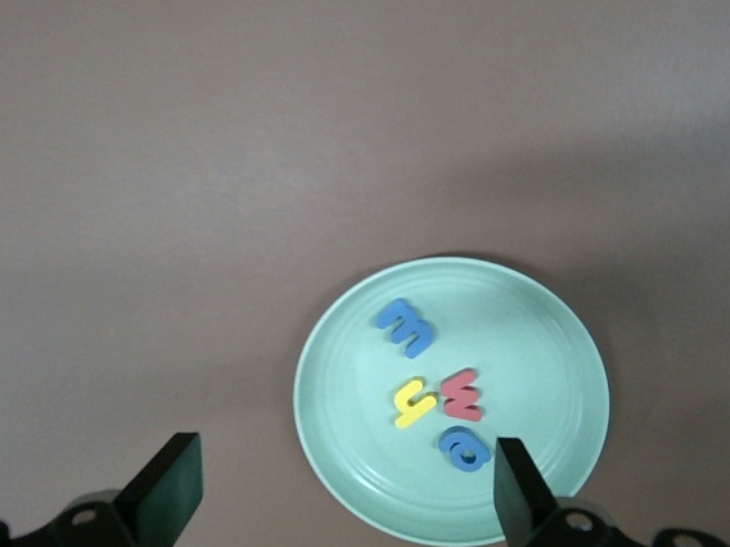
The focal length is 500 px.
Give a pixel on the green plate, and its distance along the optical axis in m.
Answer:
(531, 346), 0.321 m

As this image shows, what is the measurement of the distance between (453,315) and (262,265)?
13.3 cm

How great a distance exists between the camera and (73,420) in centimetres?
38.6

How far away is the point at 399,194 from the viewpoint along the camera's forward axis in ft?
1.053

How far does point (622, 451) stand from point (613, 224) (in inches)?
6.13

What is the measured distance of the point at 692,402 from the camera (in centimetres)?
31.9

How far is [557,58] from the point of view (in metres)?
0.293

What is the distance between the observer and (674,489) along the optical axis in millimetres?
331

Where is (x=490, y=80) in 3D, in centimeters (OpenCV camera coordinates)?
(7.7, -11.8, 30.1)

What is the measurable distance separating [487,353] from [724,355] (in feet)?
0.494

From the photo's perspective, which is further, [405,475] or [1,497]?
[1,497]

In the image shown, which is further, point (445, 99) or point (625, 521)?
point (625, 521)

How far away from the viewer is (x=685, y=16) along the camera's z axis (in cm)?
27.9

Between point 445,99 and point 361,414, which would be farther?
point 361,414

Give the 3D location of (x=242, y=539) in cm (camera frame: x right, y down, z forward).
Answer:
(-9.5, 20.7, 38.6)

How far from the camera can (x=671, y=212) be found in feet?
0.983

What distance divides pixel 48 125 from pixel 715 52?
1.397ft

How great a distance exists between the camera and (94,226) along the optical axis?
1.162 ft
